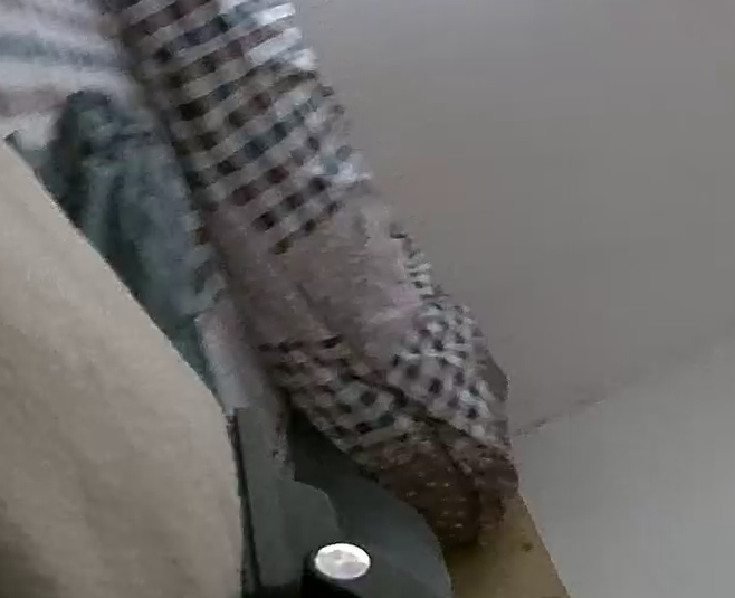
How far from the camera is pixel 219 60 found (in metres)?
0.898

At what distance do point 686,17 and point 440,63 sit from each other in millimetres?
684

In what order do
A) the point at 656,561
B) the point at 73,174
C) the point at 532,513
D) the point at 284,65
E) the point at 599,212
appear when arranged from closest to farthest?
1. the point at 73,174
2. the point at 284,65
3. the point at 656,561
4. the point at 532,513
5. the point at 599,212

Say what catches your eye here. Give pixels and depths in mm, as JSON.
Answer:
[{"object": "rolled checked quilt", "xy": [246, 101], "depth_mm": 937}, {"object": "white wall", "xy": [714, 149], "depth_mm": 1599}]

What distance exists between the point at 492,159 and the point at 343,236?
61.8 cm

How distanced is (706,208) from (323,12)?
1085mm

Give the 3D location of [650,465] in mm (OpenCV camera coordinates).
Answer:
(637, 362, 1397)

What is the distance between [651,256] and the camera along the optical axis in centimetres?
165.3

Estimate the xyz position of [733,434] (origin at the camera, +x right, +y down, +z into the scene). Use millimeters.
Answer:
(835, 303, 1366)

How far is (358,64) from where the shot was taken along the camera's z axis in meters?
1.432

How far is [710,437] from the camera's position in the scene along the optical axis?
1392mm

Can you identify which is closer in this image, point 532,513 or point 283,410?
point 283,410

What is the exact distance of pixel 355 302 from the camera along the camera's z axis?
3.481ft

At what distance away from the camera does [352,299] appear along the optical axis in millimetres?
1058

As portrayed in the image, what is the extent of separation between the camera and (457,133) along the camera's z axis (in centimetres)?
150.3

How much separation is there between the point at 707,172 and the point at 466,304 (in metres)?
0.737

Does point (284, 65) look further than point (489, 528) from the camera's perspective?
No

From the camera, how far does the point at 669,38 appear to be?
1508 mm
